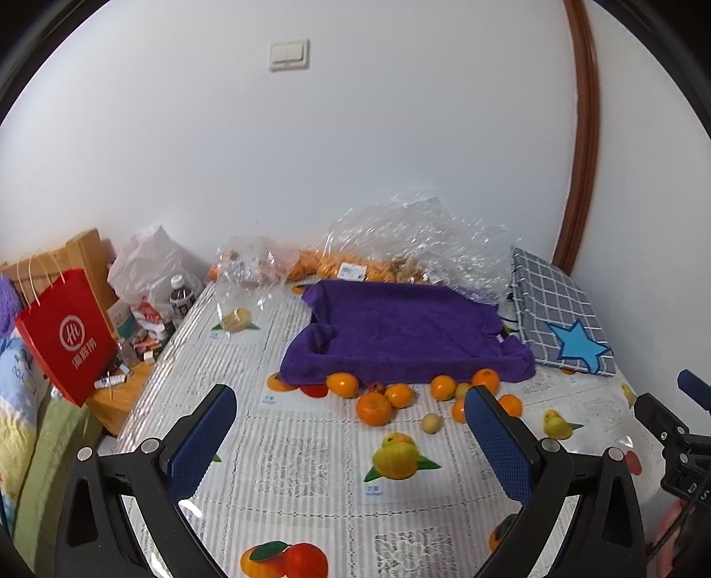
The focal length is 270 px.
[request] From this photo, how wide is the orange at pixel (373,408)?
A. 4.3 cm
B. 7.6 cm
C. 2.4 cm
[reply] A
[request] If I'm looking through this camera, how far away is the blue star?
A. 39.8 cm
B. 18.4 cm
[reply] A
[request] The label at pixel (349,271) or the purple terry towel at pixel (376,332), which one's closer?
A. the label
B. the purple terry towel
[reply] B
[request] What's the range from the camera to the orange at pixel (373,408)?
A. 5.7 cm
B. 30.0 cm
C. 9.9 cm
D. 17.3 cm
[reply] B
